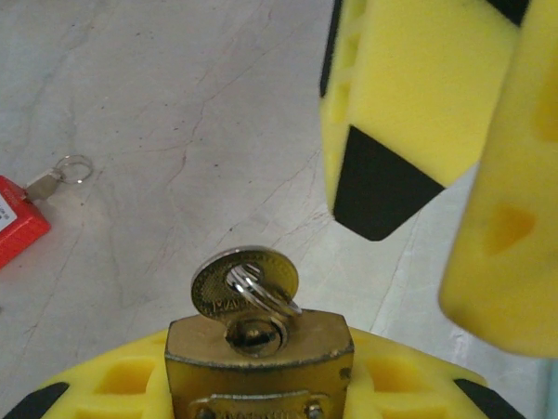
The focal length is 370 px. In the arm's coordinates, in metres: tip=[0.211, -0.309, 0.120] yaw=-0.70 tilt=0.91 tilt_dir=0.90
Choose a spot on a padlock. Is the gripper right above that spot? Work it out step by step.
Padlock: at (260, 361)
Going straight down, the gripper lands at: (258, 343)
Offset right in the image ≈ 0.001 m
Offset up in the image ≈ -0.006 m
Image right, in the arm's axes = (cos(yaw), sin(yaw)) = (cos(-0.70), sin(-0.70)) = (0.765, -0.644)
Image up, in the arm's axes = (-sin(yaw), cos(yaw)) = (0.644, 0.765)
Move = offset right × image right + offset up × image up = 0.001 × (0.765, -0.644) + (-0.006) × (0.644, 0.765) = (-0.003, -0.005) m
Goal = tip + move = (0.211, -0.309) + (-0.003, -0.005) = (0.208, -0.314) m
Distance to move = √((-0.003)² + (-0.005)²) = 0.006 m
Lined up (within 0.02 m)? 0.006 < 0.02, so yes
